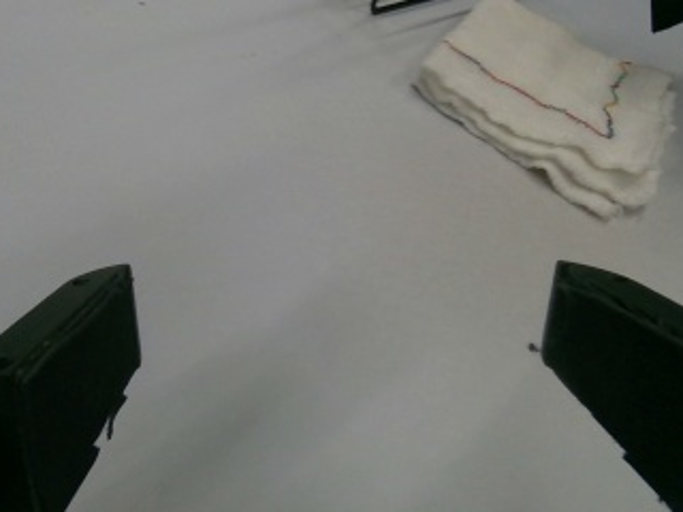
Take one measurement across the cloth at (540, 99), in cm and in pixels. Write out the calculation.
Physical span ~ 14.2 cm
Edge pixels: (437, 48), (658, 158)
Apparent span = sqrt((658 - 437)**2 + (158 - 48)**2) = 247 px
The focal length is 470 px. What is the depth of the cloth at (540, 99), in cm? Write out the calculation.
Distance from the camera = focal length * physical span / apparent span = 470 * 14.2 / 247 = 27.0 cm
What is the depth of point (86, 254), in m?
0.179
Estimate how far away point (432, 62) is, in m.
0.266
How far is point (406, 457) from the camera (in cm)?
15.1
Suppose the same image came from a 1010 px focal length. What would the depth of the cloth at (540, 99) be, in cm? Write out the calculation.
Distance from the camera = focal length * physical span / apparent span = 1010 * 14.2 / 247 = 58.1 cm
